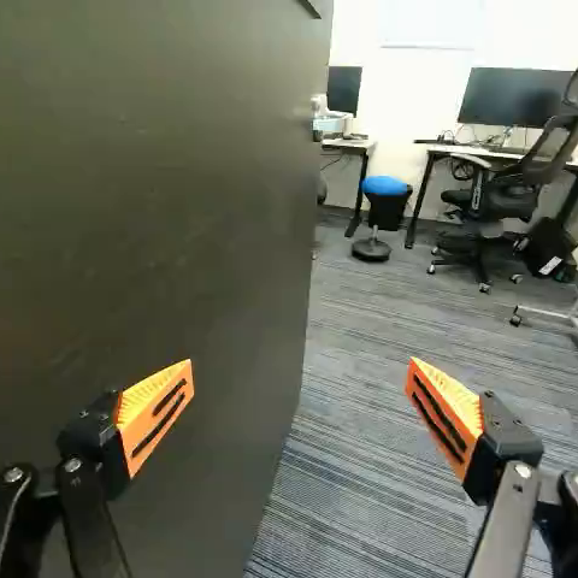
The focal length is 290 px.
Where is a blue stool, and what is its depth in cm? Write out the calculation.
Position in the image: (387, 193)
Endpoints: (375, 261), (388, 176)
Apparent size = sqrt((388 - 375)**2 + (261 - 176)**2) = 86 px
Actual size ~ 61.2 cm
Distance from the camera = focal length * actual size / apparent size = 290 * 61.2 / 86 = 206.4 cm
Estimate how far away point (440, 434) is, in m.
0.142
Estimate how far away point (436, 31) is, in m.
2.150
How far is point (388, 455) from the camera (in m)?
1.039
